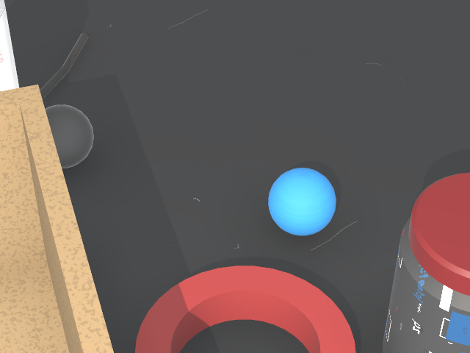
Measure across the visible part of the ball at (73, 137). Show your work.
Physical span ≈ 3.6 cm
Edges: (65, 105), (80, 161)
Span in the image = √((80 - 65)² + (161 - 105)²) = 58 px
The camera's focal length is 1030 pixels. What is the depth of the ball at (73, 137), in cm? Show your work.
Distance from the camera = focal length · physical span / span in the image = 1030 · 3.6 / 58 = 63.9 cm
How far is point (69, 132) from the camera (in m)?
0.628
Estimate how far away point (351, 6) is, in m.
0.790
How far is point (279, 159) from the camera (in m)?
0.662
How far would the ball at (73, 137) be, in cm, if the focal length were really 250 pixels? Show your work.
Distance from the camera = focal length · physical span / span in the image = 250 · 3.6 / 58 = 15.5 cm
